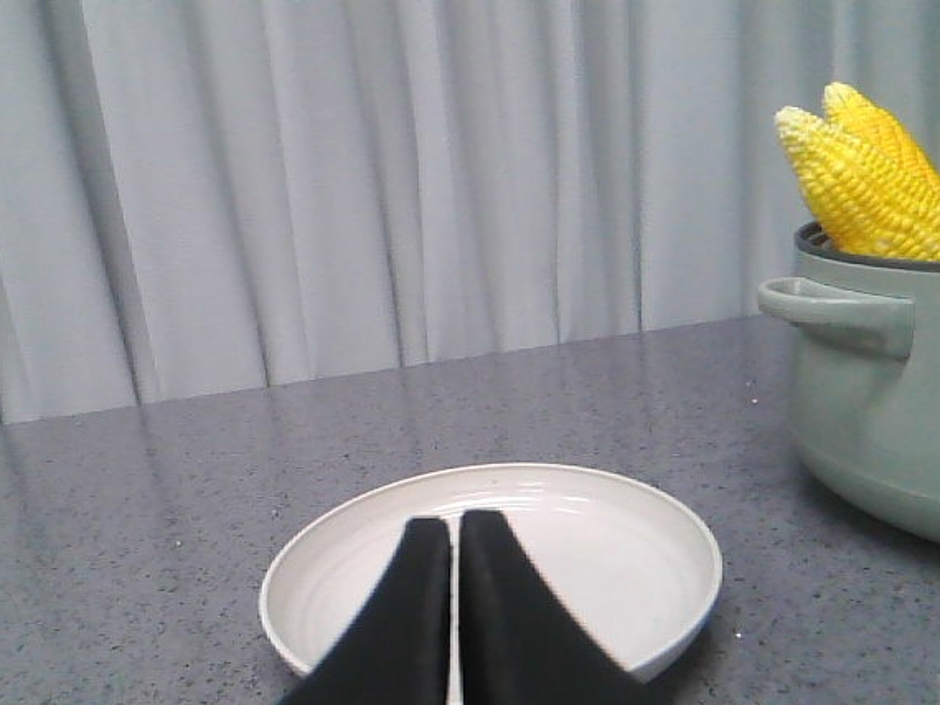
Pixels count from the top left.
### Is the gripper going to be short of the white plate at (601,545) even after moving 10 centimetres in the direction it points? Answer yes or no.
yes

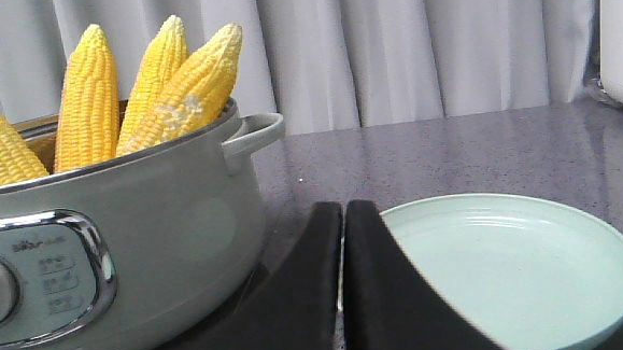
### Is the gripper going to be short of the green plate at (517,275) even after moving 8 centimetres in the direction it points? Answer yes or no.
yes

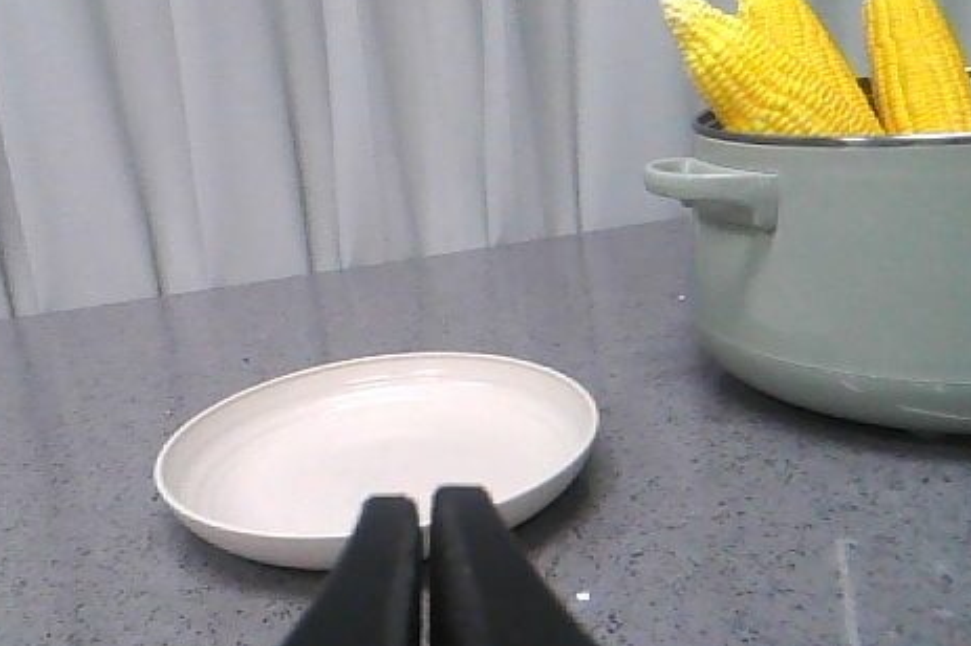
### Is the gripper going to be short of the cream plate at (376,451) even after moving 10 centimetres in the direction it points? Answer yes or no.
yes

